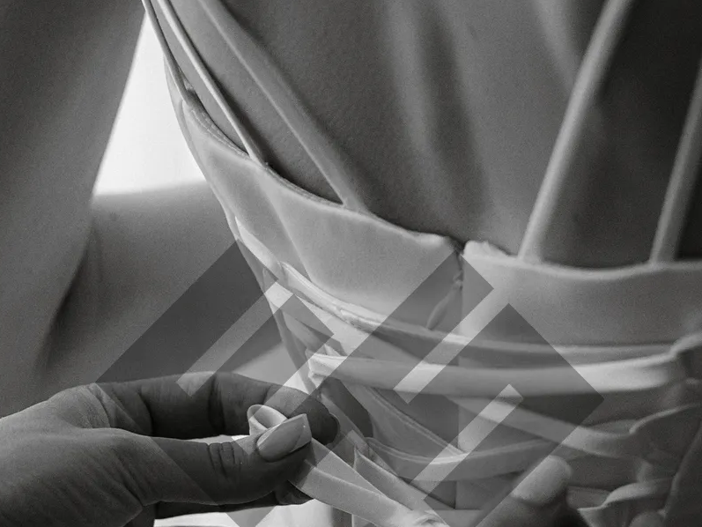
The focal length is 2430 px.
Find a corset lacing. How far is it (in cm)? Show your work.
Pixel: (486, 406)
Opposite edges: (292, 382), (696, 430)
Size in the image = √((696 − 292)² + (430 − 382)²) = 407 px
True size ≈ 11.2 cm
Depth = focal length × true size ÷ size in the image = 2430 × 11.2 ÷ 407 = 66.9 cm
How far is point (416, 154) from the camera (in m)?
0.639
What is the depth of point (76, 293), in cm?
86.4
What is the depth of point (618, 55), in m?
0.596
